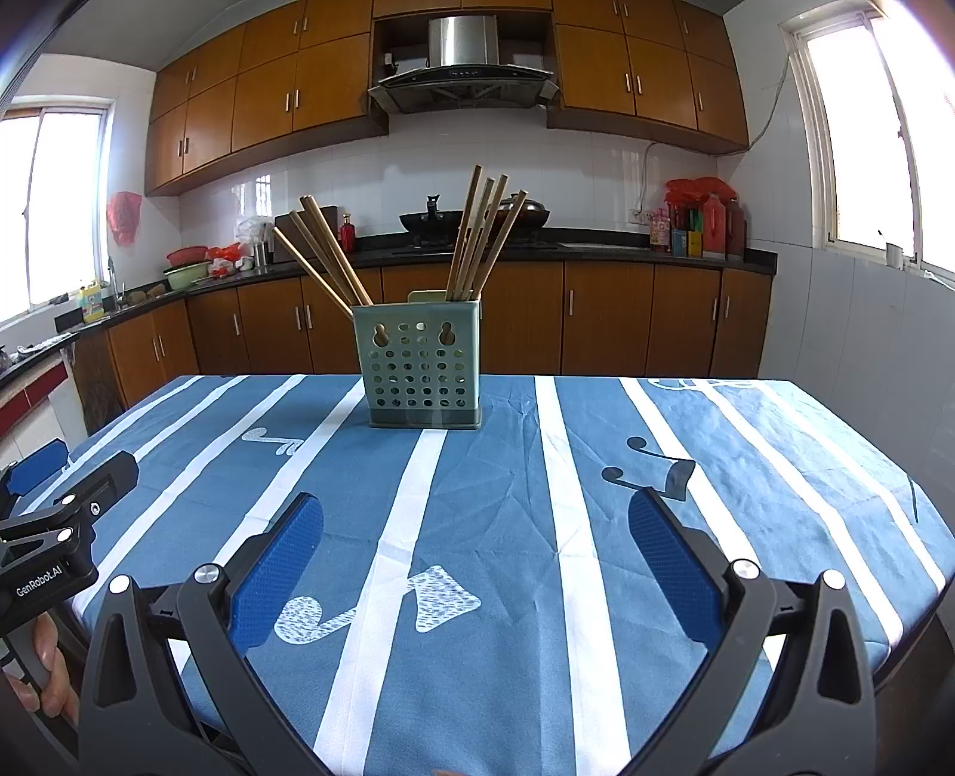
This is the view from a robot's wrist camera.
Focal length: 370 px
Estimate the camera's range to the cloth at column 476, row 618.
Roughly 19.1 centimetres from the viewpoint.

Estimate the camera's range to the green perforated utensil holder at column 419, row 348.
Roughly 36.6 centimetres from the viewpoint.

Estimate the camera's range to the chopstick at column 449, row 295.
Roughly 34.2 centimetres from the viewpoint.

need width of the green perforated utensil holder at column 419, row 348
12.6 centimetres

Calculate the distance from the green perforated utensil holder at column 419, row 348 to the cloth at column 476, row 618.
roughly 25.6 centimetres

